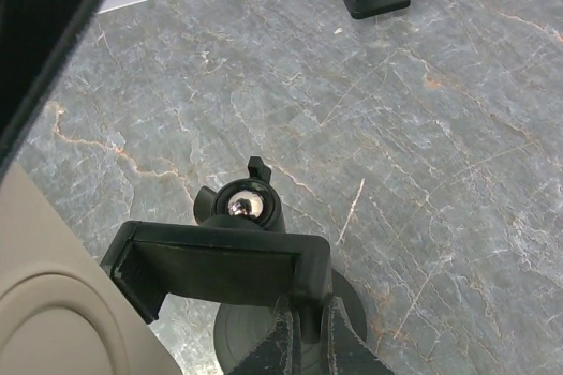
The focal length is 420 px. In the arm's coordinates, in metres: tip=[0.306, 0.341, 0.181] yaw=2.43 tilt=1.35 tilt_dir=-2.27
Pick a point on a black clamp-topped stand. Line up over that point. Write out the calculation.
Black clamp-topped stand: pixel (239, 260)
Spot straight below the gripper: (314, 310)
Error right in the picture ≈ -0.024 m
Error up in the picture ≈ 0.012 m
Picture right, in the arm's axes = (cos(yaw), sin(yaw)) = (cos(2.43), sin(2.43)) = (-0.757, 0.653)
Picture up, in the arm's axes = (-sin(yaw), cos(yaw)) = (-0.653, -0.757)
Move = error right × picture right + error up × picture up = -0.024 × (-0.757, 0.653) + 0.012 × (-0.653, -0.757) = (0.010, -0.025) m
Goal = tip + move = (0.306, 0.341) + (0.010, -0.025) = (0.316, 0.316) m
Distance to move = √(0.010² + (-0.025)²) = 0.027 m
Lined up before moving (within 0.02 m)? 0.027 ≥ 0.02, so no
